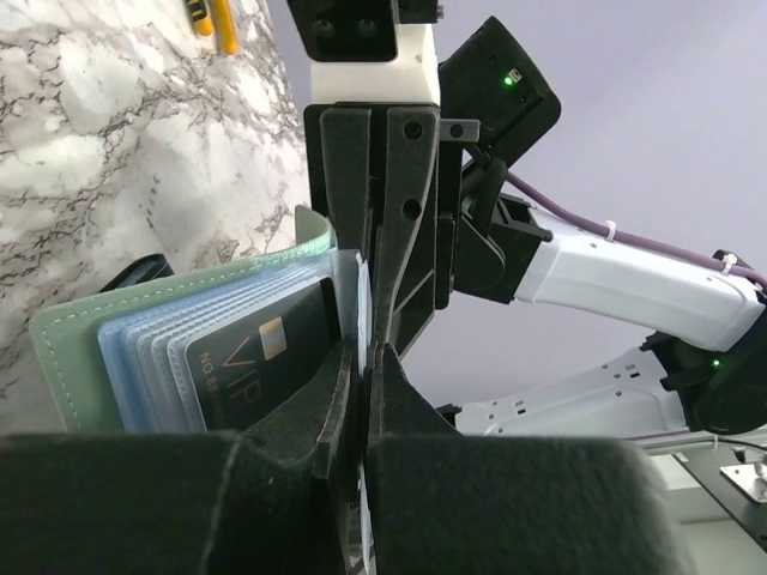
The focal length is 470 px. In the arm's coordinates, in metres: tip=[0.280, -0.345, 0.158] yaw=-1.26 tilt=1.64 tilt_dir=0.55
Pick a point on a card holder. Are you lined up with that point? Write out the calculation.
Card holder: at (62, 330)
Spot straight below the gripper: (309, 364)
Error right in the picture ≈ -0.047 m
Error up in the picture ≈ -0.022 m, ignoring height (the point only appears above the landing spot because of the viewpoint)
Picture right, in the arm's axes = (cos(yaw), sin(yaw)) = (cos(-1.26), sin(-1.26)) = (0.306, -0.952)
Picture up, in the arm's axes = (-sin(yaw), cos(yaw)) = (0.952, 0.306)
Move = error right · picture right + error up · picture up = -0.047 · (0.306, -0.952) + (-0.022) · (0.952, 0.306) = (-0.035, 0.038) m
Target = tip + move = (0.280, -0.345) + (-0.035, 0.038) = (0.245, -0.307) m
Length of the move = √((-0.035)² + 0.038²) = 0.052 m
Lined up (within 0.02 m)? 0.052 ≥ 0.02, so no
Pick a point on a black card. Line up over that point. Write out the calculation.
Black card: at (257, 359)
Spot straight below the gripper: (309, 364)
Error right in the picture ≈ -0.015 m
Error up in the picture ≈ -0.011 m
Picture right, in the arm's axes = (cos(yaw), sin(yaw)) = (cos(-1.26), sin(-1.26)) = (0.306, -0.952)
Picture up, in the arm's axes = (-sin(yaw), cos(yaw)) = (0.952, 0.306)
Move = error right · picture right + error up · picture up = -0.015 · (0.306, -0.952) + (-0.011) · (0.952, 0.306) = (-0.015, 0.011) m
Target = tip + move = (0.280, -0.345) + (-0.015, 0.011) = (0.265, -0.334) m
Length of the move = √((-0.015)² + 0.011²) = 0.019 m
Already lined up (within 0.02 m)? 0.019 < 0.02, so yes
